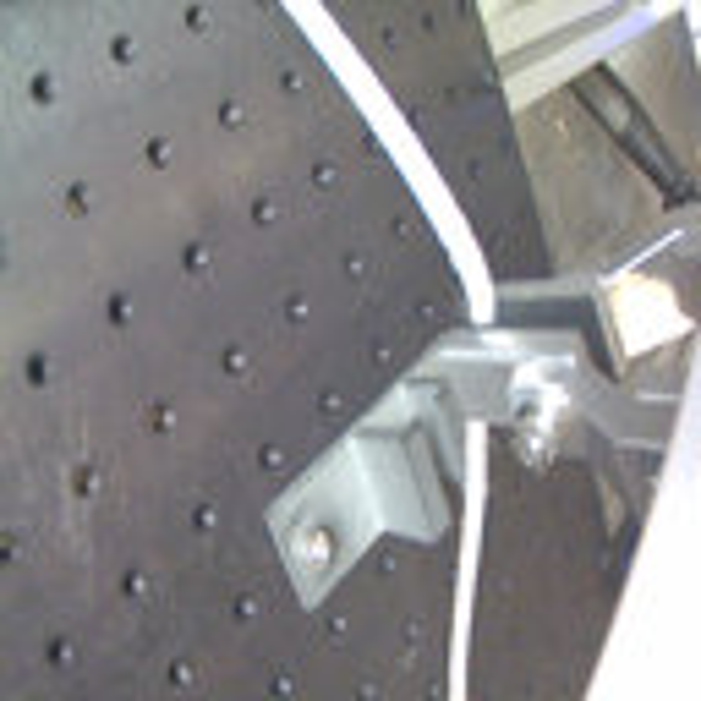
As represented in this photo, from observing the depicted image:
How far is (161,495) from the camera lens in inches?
5.87

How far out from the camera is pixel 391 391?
0.642 ft

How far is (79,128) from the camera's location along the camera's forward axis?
0.137 metres

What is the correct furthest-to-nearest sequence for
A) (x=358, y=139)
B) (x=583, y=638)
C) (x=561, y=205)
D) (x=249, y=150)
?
(x=561, y=205) > (x=583, y=638) > (x=358, y=139) > (x=249, y=150)

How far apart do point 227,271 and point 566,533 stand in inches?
7.72

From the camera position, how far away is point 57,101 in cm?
13.3

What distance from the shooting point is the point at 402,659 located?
0.199 metres

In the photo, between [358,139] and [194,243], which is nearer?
[194,243]

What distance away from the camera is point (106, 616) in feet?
0.453

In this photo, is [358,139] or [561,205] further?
[561,205]

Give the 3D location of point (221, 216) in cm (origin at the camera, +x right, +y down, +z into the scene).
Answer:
(-3.6, -2.9, 16.2)

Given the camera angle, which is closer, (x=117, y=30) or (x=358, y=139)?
(x=117, y=30)

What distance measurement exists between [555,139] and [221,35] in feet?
1.404

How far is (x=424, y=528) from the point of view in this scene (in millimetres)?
173

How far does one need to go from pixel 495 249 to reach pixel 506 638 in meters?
0.128

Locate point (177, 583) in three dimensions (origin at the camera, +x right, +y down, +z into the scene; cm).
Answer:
(-4.7, 4.9, 15.1)

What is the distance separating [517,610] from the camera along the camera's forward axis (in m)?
0.241

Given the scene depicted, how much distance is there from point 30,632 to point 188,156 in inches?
4.17

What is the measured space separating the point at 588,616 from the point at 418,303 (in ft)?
0.565

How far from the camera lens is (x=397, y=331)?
201mm

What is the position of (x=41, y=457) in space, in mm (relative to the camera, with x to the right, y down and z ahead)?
(-76, 20, 130)

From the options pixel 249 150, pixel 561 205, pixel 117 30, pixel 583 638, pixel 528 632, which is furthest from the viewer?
pixel 561 205

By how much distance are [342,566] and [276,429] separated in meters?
0.041
